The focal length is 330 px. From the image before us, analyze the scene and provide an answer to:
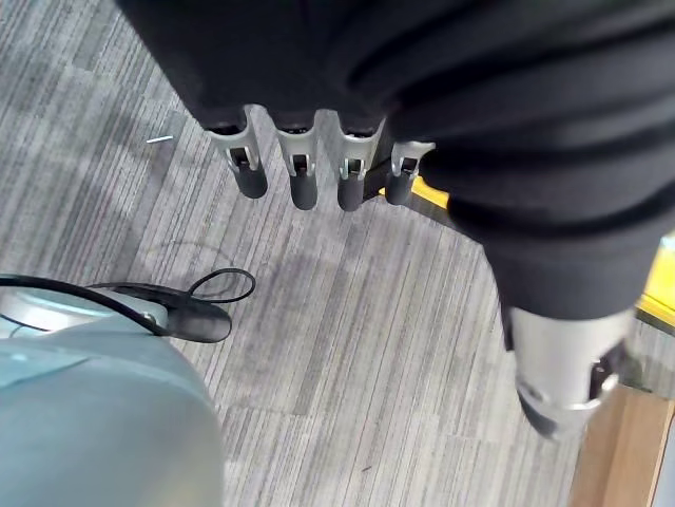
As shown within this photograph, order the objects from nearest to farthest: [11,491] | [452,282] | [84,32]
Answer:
[11,491] < [84,32] < [452,282]

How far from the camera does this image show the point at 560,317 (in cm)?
7.8

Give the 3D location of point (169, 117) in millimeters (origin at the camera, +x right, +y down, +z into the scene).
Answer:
(-302, -266, 571)

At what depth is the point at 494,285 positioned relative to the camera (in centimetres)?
82.0

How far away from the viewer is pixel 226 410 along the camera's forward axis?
615 millimetres

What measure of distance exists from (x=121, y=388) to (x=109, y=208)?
1.633 ft

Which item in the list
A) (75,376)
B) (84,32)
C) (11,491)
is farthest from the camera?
(84,32)

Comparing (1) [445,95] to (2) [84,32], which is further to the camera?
(2) [84,32]

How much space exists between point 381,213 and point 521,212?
2.150ft

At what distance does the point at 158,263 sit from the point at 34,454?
1.686ft

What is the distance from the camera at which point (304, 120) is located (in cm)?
12.4

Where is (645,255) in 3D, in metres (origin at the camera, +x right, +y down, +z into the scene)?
(0.058, -0.003, 0.064)

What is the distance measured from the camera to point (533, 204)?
0.07 meters

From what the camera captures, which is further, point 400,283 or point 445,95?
point 400,283

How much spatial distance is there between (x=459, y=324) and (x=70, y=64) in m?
0.89

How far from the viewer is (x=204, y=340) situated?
22.47 inches

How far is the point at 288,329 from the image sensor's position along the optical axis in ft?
2.14

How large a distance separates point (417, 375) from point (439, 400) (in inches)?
3.59

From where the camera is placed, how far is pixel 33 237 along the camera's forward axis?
50.9 centimetres

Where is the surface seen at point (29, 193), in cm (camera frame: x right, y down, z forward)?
(-48.5, -12.0, 50.6)

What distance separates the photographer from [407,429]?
75.8 cm

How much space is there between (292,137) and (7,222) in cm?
60.3

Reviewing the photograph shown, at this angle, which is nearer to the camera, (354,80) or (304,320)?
(354,80)
